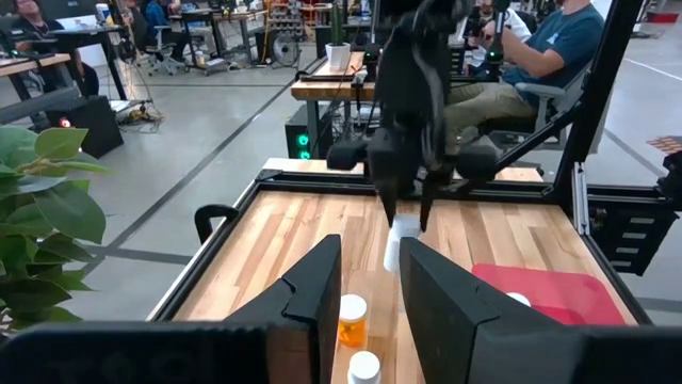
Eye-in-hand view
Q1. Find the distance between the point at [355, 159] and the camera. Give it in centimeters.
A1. From the lens, the point at [355, 159] is about 40.1 cm away.

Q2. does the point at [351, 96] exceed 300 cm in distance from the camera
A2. no

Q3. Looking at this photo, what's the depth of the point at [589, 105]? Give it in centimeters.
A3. From the lens, the point at [589, 105] is about 66.7 cm away.

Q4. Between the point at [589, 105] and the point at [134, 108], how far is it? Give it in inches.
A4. The straight-line distance between the point at [134, 108] and the point at [589, 105] is 182.7 in.

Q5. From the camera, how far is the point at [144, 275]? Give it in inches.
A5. Relative to the camera, the point at [144, 275] sits at a depth of 74.7 in.

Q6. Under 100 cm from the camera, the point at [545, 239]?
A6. yes

